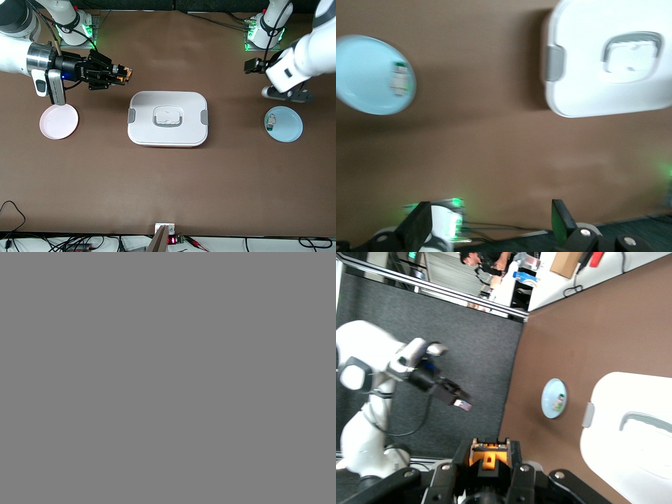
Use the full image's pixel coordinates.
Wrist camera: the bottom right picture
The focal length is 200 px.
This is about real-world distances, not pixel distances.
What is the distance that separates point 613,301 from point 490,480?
2.616ft

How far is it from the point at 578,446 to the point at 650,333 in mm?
438

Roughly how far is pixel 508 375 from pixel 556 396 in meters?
0.70

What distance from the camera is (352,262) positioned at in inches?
45.22

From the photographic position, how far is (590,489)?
0.322ft

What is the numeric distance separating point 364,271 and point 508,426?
1.32m

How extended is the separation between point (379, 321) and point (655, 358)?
1.47 meters

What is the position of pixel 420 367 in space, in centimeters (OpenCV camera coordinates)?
(-18.0, -2.4, 42.8)

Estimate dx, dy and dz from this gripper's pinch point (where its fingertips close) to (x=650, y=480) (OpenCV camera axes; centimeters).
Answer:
(26.3, 11.7, 18.7)

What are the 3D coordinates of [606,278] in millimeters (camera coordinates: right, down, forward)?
(391, -390, 782)

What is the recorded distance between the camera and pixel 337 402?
4.265 ft

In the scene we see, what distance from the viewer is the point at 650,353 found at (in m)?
0.55

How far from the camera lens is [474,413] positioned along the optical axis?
5.102 ft

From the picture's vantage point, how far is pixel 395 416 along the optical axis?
1410mm

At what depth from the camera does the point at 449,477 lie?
0.350 ft

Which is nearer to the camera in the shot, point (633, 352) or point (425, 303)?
point (633, 352)

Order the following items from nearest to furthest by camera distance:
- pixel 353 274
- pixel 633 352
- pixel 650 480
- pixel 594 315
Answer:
pixel 650 480, pixel 633 352, pixel 594 315, pixel 353 274

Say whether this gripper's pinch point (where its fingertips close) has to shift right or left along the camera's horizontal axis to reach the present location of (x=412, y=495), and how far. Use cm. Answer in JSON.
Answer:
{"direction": "left", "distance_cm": 3.7}

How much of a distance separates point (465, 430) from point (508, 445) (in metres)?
1.48

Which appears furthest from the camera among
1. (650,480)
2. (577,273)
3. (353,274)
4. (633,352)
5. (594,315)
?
(353,274)

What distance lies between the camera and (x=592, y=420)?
19.69 inches

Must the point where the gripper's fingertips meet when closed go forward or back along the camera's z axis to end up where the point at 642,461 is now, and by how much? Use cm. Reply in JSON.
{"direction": "forward", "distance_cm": 20.5}

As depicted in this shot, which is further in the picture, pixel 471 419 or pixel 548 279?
pixel 471 419

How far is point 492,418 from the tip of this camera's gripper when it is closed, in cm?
145.6

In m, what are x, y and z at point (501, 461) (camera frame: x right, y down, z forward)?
(-0.002, 0.052, 0.127)

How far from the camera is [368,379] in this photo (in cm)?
43.5

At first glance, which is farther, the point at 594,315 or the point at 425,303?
the point at 425,303
